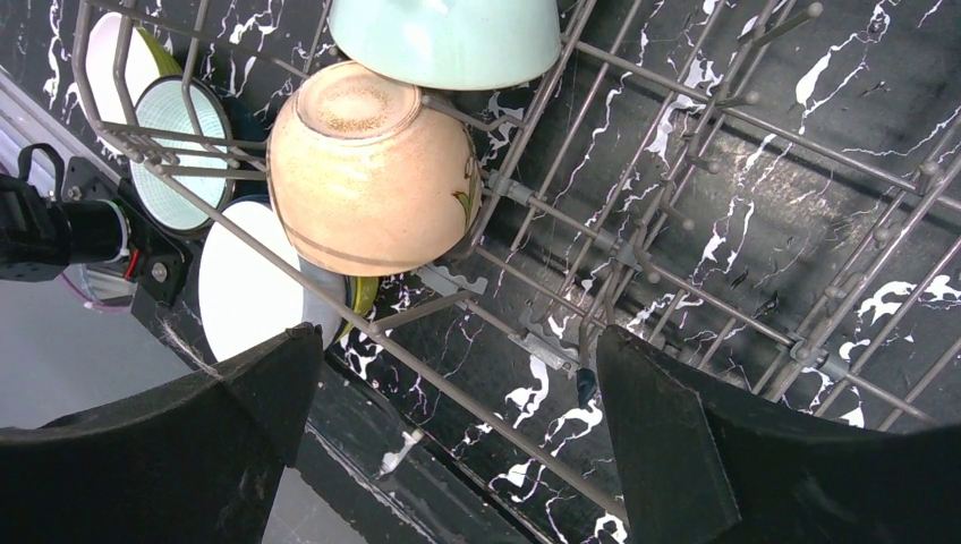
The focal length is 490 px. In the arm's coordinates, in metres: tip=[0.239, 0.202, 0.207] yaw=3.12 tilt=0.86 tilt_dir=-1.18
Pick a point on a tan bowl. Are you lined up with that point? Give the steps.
Tan bowl: pixel (372, 161)
Going straight down, the gripper lands at: (590, 274)
Error right in the picture ≈ -0.066 m
Error up in the picture ≈ 0.062 m
Picture right, in the arm's axes = (cos(yaw), sin(yaw)) = (cos(3.12), sin(3.12)) = (-1.000, 0.022)
Picture up, in the arm's axes = (-sin(yaw), cos(yaw)) = (-0.022, -1.000)
Move = error right * picture right + error up * picture up = -0.066 * (-1.000, 0.022) + 0.062 * (-0.022, -1.000) = (0.065, -0.063) m
Goal = tip + move = (0.239, 0.202) + (0.065, -0.063) = (0.304, 0.139) m
Length of the move = sqrt(0.065^2 + (-0.063)^2) = 0.091 m
Lined up (within 0.02 m)? 0.091 >= 0.02, so no
